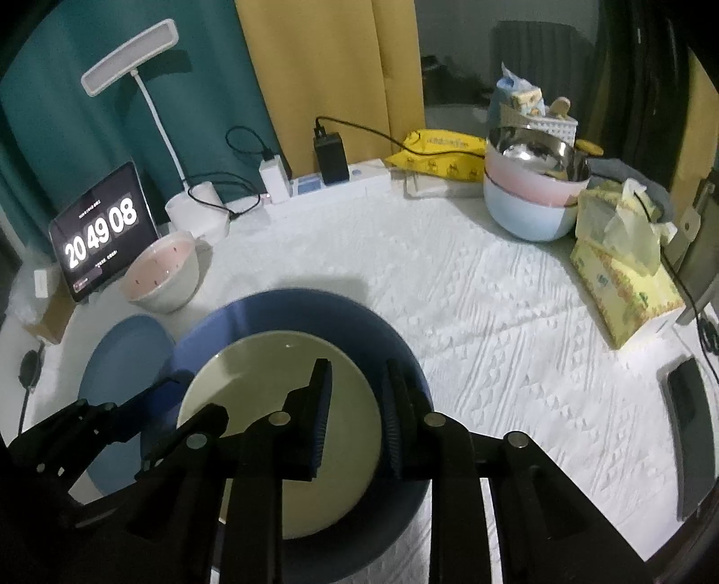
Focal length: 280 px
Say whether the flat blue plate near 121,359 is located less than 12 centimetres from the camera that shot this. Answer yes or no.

No

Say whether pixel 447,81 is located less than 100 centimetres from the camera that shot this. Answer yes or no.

Yes

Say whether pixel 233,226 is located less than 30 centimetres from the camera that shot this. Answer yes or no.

No

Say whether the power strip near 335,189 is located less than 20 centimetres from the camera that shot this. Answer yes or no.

No

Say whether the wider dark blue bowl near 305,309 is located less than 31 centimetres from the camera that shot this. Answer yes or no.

Yes

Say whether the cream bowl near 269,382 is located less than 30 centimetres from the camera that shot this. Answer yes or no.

Yes

